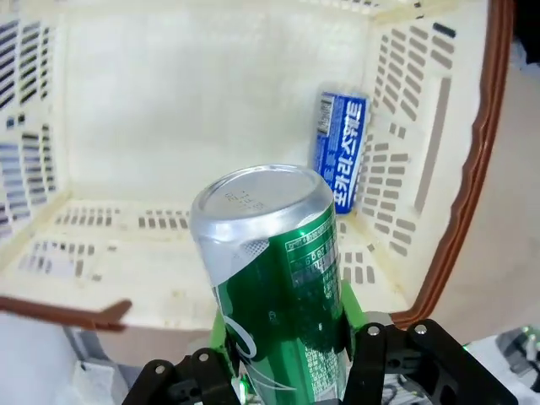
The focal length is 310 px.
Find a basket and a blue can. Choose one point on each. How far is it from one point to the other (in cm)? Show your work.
Basket: pixel (211, 84), depth: about 30.3 cm
Blue can: pixel (342, 152), depth: about 30.8 cm
Offset across the image: about 15.5 cm
Depth offset = 30.8 - 30.3 = 0.5 cm
Distance = sqrt(offset across the image^2 + depth offset^2) = sqrt(15.5^2 + 0.5^2) = 15.5 cm
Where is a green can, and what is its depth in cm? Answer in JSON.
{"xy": [274, 261], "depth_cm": 9.6}
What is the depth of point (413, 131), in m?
0.23
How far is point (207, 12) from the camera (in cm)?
26.6
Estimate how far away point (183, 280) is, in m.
0.24
